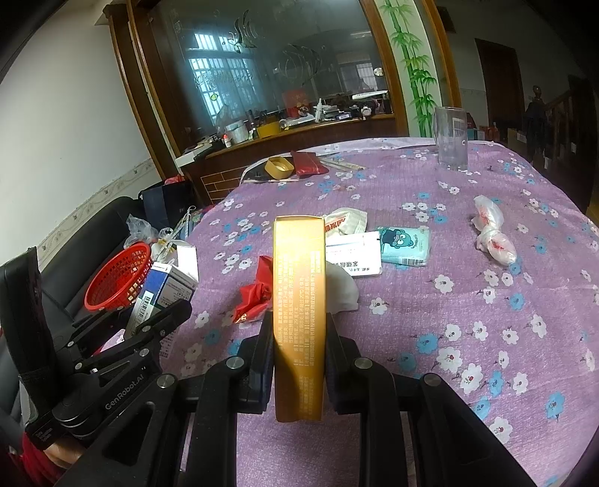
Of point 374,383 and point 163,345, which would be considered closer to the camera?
point 374,383

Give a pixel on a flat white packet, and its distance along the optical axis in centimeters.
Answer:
[354,255], 25.6 centimeters

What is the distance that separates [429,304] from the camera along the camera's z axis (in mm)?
200

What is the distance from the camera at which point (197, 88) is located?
1.033 metres

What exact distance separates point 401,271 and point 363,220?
93 millimetres

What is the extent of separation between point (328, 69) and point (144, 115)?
1.228m

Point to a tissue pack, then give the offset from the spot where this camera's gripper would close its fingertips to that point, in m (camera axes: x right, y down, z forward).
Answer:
(406, 245), offset (0.130, -0.052, 0.119)

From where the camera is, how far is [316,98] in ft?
2.896

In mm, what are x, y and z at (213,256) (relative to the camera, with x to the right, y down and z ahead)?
(-145, -5, 387)

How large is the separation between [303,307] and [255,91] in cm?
123.8

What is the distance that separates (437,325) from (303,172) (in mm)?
488

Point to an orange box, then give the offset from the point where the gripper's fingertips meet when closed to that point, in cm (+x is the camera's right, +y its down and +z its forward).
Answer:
[300, 300], offset (0.1, -1.9, -2.9)

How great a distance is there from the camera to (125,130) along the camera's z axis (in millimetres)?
1167

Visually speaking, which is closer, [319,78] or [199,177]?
[319,78]

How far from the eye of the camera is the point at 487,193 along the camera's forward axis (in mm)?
313

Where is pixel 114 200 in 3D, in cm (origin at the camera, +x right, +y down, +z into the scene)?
(-116.0, -37.4, 109.9)

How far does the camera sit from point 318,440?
13.4 centimetres

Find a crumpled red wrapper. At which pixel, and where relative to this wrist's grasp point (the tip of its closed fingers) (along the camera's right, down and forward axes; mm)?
(255,296), offset (-44, 3, 113)

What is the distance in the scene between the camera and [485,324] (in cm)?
15.7

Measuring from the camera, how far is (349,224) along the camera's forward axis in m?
0.297

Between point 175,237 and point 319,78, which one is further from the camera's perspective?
point 175,237
